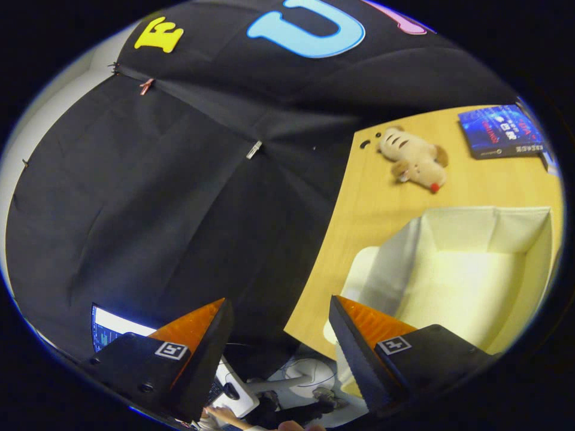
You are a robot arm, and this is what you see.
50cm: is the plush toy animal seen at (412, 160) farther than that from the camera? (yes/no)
no

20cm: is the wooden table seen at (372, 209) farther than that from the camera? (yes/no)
yes

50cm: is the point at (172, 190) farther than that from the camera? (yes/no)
yes

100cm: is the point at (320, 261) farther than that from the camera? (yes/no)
no

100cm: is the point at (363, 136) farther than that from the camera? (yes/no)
no

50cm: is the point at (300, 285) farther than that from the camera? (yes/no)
yes

